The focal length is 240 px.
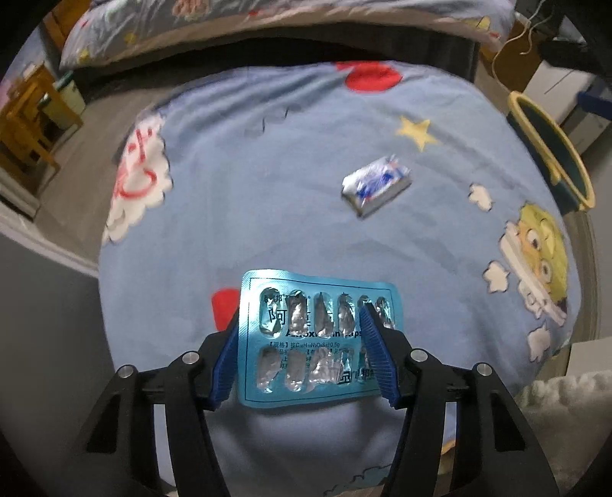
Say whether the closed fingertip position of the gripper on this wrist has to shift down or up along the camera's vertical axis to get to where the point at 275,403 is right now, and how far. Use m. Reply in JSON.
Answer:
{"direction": "down", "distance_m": 0.034}

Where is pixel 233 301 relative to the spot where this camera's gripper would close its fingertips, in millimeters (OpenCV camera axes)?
(-45, -5, 10)

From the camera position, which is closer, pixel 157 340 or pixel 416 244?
pixel 157 340

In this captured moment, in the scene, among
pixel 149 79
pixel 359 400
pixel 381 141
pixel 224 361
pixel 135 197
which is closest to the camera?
pixel 224 361

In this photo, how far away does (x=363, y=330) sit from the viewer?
0.359 feet

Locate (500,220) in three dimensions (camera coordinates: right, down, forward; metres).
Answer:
(0.189, -0.031, 0.170)

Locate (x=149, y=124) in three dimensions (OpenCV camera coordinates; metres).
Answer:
(-0.178, -0.145, 0.194)

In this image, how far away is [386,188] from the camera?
0.167m

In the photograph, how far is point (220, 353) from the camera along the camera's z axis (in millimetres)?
79

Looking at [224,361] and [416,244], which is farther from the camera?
[416,244]

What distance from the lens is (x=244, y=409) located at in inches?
4.76

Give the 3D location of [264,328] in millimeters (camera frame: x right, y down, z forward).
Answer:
(-19, 34, 101)

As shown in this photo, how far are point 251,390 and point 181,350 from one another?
69 millimetres

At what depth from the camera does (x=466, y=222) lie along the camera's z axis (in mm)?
168

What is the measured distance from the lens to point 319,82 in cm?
20.7

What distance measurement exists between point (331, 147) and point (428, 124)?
123mm

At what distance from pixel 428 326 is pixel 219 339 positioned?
0.436 ft

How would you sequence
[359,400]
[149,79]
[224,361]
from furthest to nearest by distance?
[149,79], [359,400], [224,361]

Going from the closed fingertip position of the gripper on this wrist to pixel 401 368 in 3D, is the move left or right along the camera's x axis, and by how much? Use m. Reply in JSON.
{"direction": "right", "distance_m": 0.034}

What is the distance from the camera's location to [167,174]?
0.171 meters

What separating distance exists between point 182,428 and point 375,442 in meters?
0.133

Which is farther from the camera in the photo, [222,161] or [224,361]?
[222,161]

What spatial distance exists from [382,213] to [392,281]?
0.173ft

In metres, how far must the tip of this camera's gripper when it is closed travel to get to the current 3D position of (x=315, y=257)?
0.042

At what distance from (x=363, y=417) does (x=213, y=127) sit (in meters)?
0.266

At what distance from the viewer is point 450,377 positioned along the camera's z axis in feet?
0.217

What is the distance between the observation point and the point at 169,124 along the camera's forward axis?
0.175 meters
